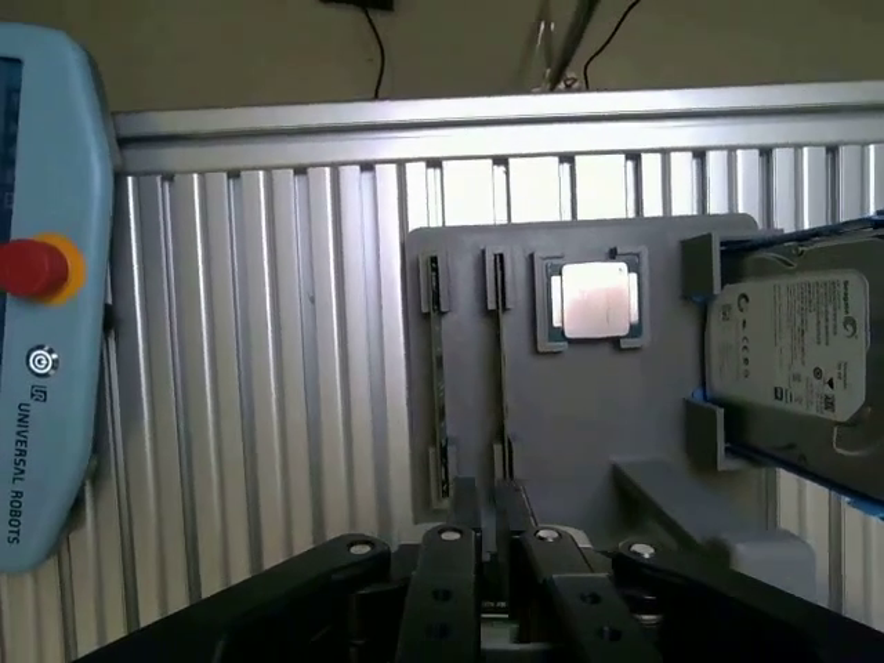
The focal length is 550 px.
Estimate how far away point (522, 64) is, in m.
1.151
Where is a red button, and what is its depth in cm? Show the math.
Location: (32, 263)
Opposite edges: (34, 239), (34, 297)
Size in the image = 297 - 239 = 58 px
True size: about 2.9 cm
Depth = focal length * true size / size in the image = 550 * 2.9 / 58 = 27.5 cm
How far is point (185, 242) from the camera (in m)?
0.326
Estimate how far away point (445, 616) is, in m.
0.079
